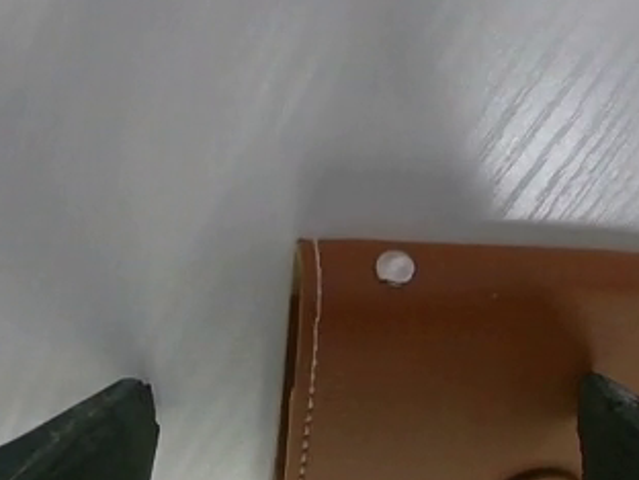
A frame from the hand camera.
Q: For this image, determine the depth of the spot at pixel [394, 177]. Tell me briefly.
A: 0.138 meters, roughly.
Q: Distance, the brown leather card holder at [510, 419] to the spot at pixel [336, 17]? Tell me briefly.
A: Just about 0.077 meters.
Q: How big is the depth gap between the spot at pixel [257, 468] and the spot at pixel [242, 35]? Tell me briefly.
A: My estimate is 0.030 meters.
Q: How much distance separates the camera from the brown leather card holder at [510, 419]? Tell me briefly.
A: I'd estimate 0.144 meters.
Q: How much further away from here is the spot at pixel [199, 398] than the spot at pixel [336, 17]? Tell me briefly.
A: The gap is 0.023 meters.
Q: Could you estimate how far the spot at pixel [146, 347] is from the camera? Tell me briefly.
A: Roughly 0.146 meters.
